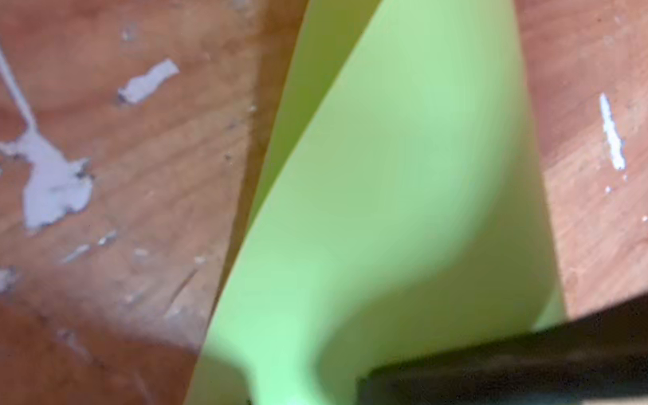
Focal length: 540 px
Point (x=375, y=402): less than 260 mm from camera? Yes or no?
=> yes
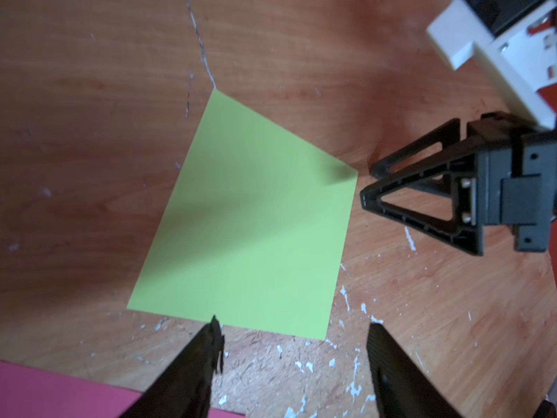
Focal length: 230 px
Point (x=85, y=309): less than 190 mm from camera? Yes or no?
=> yes
